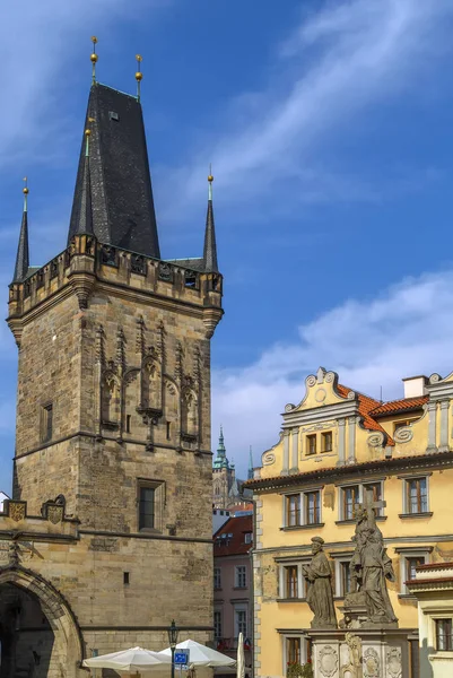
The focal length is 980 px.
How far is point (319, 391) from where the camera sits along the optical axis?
30672mm

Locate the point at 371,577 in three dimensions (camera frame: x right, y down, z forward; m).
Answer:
(2.55, 4.22, 17.36)

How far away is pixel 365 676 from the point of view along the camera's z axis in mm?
16891

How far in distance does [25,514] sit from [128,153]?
15.0 meters

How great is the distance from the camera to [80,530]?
100 feet

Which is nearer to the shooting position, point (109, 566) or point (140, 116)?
point (109, 566)

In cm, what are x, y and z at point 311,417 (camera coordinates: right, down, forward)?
(263, 243, 3050)

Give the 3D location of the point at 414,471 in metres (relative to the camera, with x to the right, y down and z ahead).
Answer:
(5.22, 3.70, 27.41)

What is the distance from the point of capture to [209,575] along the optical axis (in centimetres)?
3362

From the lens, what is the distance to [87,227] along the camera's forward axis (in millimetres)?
33125

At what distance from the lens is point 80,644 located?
1161 inches

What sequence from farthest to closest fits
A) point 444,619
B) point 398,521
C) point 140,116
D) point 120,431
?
point 140,116
point 120,431
point 398,521
point 444,619

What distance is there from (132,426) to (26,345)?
6005 mm

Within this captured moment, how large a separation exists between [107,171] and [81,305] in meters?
6.37

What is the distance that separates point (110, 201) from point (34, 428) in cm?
860

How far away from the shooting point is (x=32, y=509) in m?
33.8

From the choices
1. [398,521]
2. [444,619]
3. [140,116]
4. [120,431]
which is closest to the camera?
[444,619]

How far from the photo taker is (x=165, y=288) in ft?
115

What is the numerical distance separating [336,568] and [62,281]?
13334 millimetres

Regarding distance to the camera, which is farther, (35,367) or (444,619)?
(35,367)

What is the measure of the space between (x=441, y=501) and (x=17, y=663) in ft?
48.7

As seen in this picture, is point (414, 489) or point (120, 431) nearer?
point (414, 489)

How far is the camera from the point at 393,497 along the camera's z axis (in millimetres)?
27734
